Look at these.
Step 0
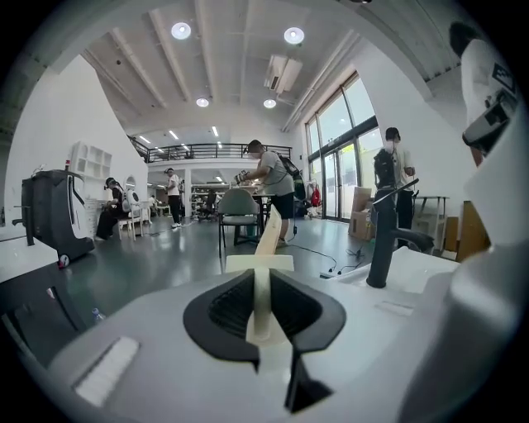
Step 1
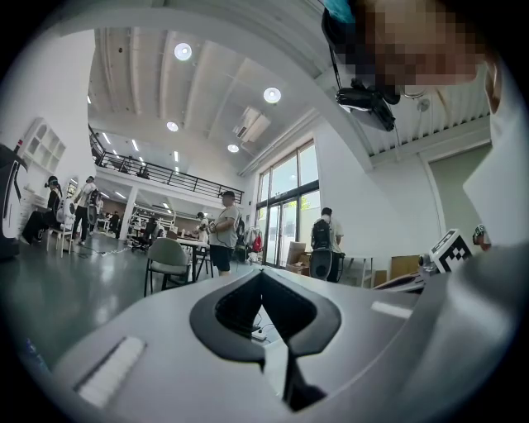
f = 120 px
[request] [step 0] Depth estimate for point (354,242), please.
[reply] 5.7 feet
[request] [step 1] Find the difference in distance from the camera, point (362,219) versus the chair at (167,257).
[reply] 3.3 feet
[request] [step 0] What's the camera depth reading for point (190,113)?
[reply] 16.5 feet
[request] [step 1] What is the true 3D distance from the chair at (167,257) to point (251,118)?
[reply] 16.4 feet
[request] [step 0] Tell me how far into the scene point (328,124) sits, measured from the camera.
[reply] 12.3 feet
